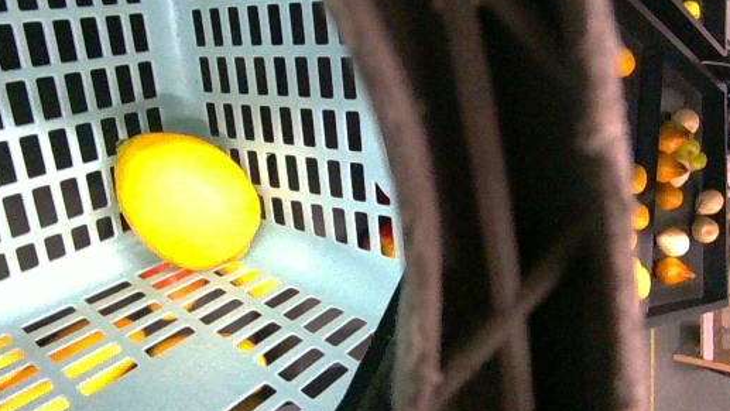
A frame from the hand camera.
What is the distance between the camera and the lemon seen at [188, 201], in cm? Close to 29.0 cm.
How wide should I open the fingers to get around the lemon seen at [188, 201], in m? Something like 0.086 m.
